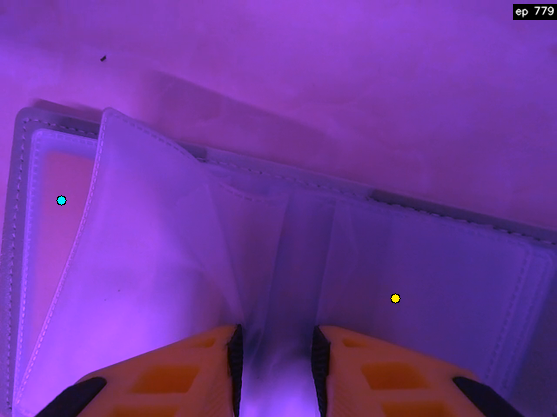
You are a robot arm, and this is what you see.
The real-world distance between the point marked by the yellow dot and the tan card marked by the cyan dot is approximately 3.8 in.
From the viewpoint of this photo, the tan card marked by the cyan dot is 3.9 in away.
